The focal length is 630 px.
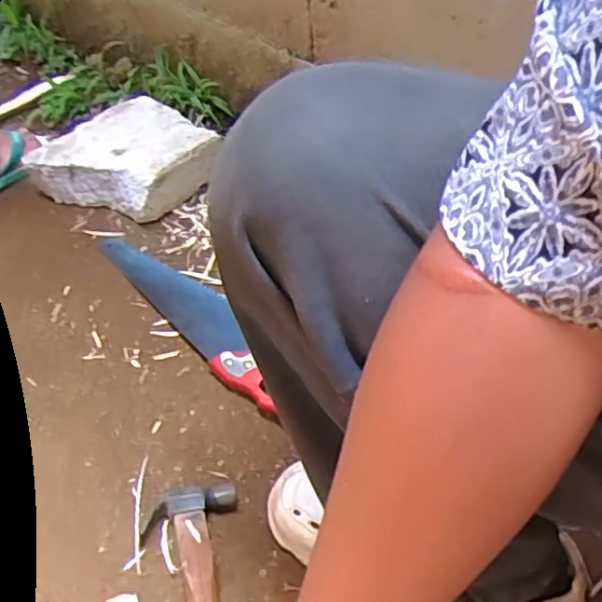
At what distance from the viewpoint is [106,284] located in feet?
2.912

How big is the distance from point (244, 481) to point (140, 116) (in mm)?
647

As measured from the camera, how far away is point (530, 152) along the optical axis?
0.189 meters

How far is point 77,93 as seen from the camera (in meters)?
1.313

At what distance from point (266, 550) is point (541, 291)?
50.8cm

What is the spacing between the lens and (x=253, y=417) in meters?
0.722

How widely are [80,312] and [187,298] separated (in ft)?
0.482

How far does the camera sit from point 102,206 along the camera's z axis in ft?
3.305

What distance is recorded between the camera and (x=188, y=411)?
73.3 centimetres

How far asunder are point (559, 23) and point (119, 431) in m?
0.642

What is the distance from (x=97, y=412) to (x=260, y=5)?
58.0 centimetres

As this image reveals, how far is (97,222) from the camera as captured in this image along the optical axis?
0.985 meters

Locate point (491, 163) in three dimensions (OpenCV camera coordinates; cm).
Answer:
(6.1, -4.4, 20.2)

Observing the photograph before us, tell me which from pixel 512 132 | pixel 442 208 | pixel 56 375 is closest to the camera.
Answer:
pixel 512 132

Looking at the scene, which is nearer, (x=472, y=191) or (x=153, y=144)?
(x=472, y=191)

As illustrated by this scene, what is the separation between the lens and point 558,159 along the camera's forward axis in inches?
7.15

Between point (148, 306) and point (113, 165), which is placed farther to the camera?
point (113, 165)

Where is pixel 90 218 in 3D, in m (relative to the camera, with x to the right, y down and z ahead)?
(-0.331, -0.130, 0.997)

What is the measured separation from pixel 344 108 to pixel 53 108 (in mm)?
1211

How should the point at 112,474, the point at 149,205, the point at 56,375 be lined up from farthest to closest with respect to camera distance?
1. the point at 149,205
2. the point at 56,375
3. the point at 112,474

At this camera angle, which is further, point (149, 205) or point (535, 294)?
point (149, 205)

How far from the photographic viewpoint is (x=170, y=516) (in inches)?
24.11

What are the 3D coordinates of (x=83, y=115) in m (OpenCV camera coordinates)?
(-0.441, -0.377, 1.282)
